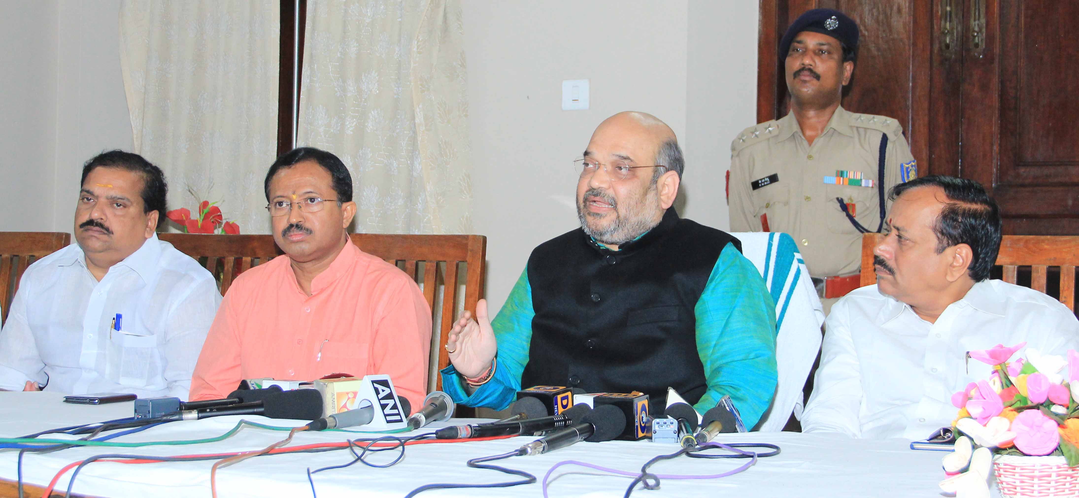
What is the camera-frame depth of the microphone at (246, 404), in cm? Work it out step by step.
Edges: (180, 403), (323, 404)
True span across the line of sight ≈ 24.3 cm
Span in pixels = √((323 - 180)² + (404 - 403)²) = 143 px
Focal length ≈ 840 px
Distance from the camera = focal length × true span / span in pixels = 840 × 24.3 / 143 = 142.7 cm
